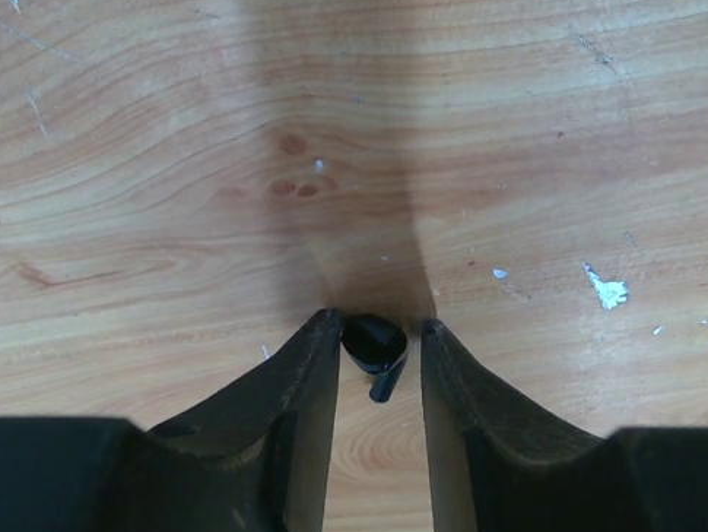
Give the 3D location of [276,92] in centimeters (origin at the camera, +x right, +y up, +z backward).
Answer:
(-1.5, 3.4, -11.2)

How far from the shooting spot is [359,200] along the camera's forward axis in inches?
5.00

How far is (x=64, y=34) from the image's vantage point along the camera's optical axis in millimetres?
108

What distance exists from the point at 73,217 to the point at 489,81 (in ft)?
0.322

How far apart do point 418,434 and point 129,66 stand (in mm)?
132

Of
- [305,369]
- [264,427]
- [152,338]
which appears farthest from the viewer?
[152,338]

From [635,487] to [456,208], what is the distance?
0.099 metres

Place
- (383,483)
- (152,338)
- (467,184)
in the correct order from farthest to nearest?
1. (383,483)
2. (152,338)
3. (467,184)

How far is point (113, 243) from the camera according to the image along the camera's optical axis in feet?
0.455

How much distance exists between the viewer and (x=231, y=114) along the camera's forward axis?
0.116m

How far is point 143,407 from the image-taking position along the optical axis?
179mm

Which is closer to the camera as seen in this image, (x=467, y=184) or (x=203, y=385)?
(x=467, y=184)

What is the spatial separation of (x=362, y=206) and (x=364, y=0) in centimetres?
4.4

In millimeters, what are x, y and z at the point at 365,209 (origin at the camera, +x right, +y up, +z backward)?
(3, 13, -128)

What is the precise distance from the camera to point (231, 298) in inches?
5.84

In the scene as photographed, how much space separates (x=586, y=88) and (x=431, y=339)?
60mm

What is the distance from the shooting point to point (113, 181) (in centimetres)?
12.8

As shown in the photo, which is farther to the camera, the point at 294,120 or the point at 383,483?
the point at 383,483

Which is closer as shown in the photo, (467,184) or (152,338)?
(467,184)

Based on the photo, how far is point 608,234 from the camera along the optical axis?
0.128 metres

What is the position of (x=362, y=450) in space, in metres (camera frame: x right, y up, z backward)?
(0.003, -0.060, -0.188)

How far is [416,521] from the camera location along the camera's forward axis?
8.43 inches

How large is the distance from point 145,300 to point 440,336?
0.078m
